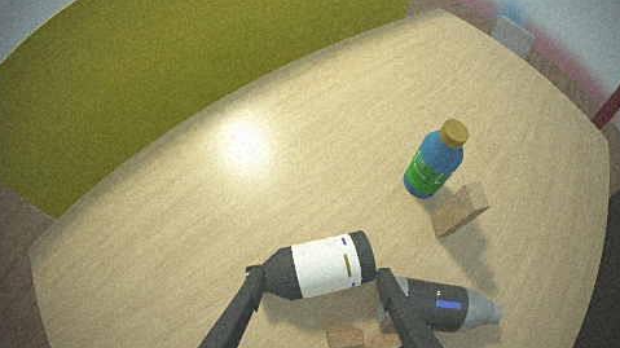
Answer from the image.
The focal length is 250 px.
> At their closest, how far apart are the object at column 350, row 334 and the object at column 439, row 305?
23 millimeters
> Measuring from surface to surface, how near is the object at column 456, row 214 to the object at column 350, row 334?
144 millimeters
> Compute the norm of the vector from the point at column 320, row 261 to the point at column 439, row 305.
122 millimeters
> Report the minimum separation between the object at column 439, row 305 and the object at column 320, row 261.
15 millimeters
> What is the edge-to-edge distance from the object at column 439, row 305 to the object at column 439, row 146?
109 millimeters
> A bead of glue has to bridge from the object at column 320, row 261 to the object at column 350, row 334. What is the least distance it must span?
36 millimeters
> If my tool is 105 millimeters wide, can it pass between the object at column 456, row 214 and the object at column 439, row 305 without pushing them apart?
No
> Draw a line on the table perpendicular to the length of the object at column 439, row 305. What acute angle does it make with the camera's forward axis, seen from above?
18°
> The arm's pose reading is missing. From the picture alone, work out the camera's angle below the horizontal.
60°
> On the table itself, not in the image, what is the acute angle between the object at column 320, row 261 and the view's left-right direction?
12°
